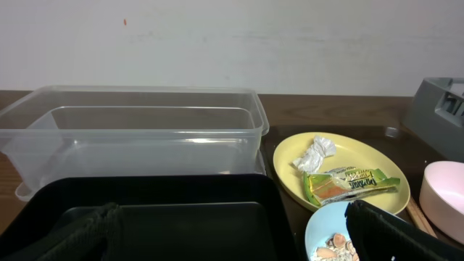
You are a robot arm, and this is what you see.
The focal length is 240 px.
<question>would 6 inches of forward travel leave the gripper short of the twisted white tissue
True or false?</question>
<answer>true</answer>
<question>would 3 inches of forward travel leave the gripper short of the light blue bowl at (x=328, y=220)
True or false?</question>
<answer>true</answer>
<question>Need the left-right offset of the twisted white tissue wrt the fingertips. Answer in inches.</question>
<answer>right 5.6 inches</answer>
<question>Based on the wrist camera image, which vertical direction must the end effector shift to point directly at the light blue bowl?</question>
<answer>down</answer>
